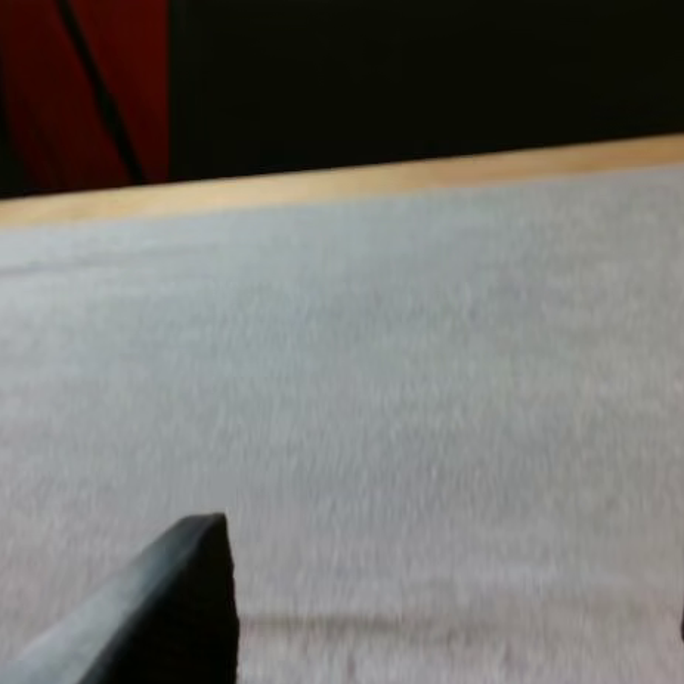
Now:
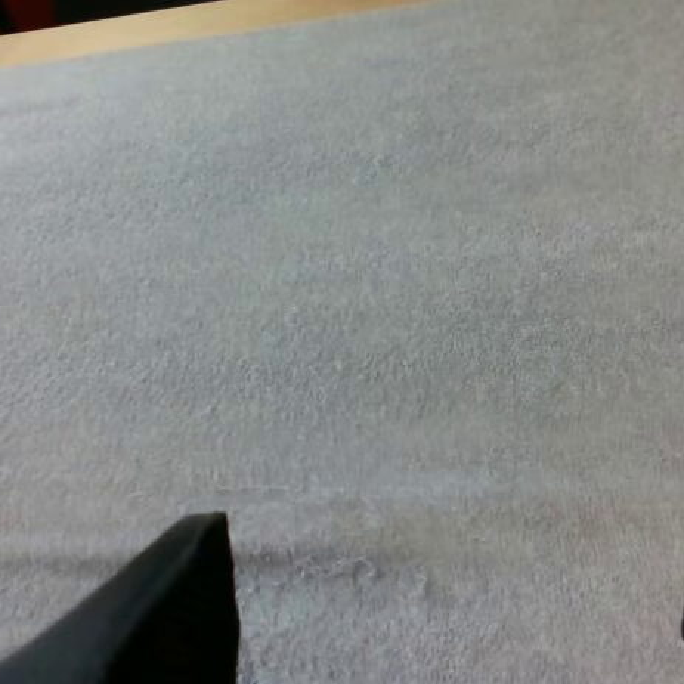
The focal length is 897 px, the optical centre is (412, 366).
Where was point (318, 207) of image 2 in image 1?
[417, 346]
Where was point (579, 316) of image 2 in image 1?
[629, 446]
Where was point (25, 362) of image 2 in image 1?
[180, 459]
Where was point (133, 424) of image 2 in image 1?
[269, 513]
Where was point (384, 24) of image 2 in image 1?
[472, 198]
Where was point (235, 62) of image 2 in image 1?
[348, 223]
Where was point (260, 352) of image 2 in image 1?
[371, 461]
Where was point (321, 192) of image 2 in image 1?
[420, 334]
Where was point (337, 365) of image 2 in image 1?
[433, 474]
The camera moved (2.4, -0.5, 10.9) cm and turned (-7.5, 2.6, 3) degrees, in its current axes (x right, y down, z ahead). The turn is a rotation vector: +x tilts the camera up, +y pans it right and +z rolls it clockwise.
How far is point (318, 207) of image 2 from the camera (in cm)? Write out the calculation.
Same point in image 1: (417, 346)
Lens distortion: small
With the camera's turn undone = (417, 346) rotated by (7.5, -2.6, -3) degrees = (372, 228)
Disparity in x = 372 − 318 = 54 px
Pixels from centre = 372 − 412 = -40 px
Depth = (focal length × move right − pixels from centre × move ahead) ÷ disparity = (897 × 2.4 − (-40) × 10.9) ÷ 54 = (2152.8 − (-436)) ÷ 54 = 2588.8 ÷ 54 = 47.9 cm
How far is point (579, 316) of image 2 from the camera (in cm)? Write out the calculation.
Same point in image 1: (629, 446)
Lens distortion: small
With the camera's turn undone = (629, 446) rotated by (7.5, -2.6, -3) degrees = (587, 318)
Disparity in x = 587 − 579 = 8 px, too small to triangulate
Depth by eye ≈ 40.0 cm
